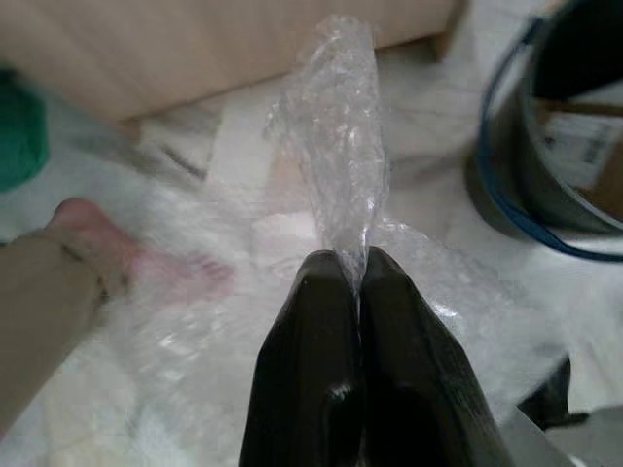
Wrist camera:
(1) Please tell me the depth of the spot at (15,185) as seen from the camera.
A. 1213 mm B. 1775 mm C. 828 mm D. 566 mm
Solution: C.
(2) What is the distance between the camera and the spot at (63,143)?
A. 1911 mm B. 536 mm C. 1251 mm D. 819 mm
Solution: D.
(3) Nearer to camera: the spot at (590,363), or the spot at (15,271)?
A. the spot at (590,363) B. the spot at (15,271)
Solution: B.
